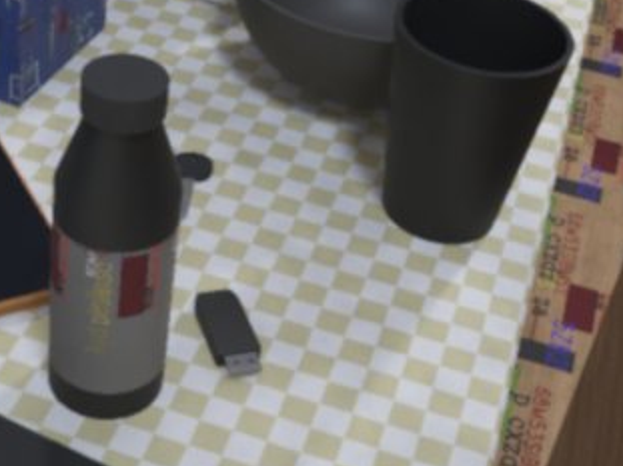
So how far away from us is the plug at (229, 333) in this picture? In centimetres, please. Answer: Around 54.4 cm
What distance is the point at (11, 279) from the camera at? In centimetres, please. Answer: Around 54.9 cm
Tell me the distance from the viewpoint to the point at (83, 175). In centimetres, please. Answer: Around 44.2 cm
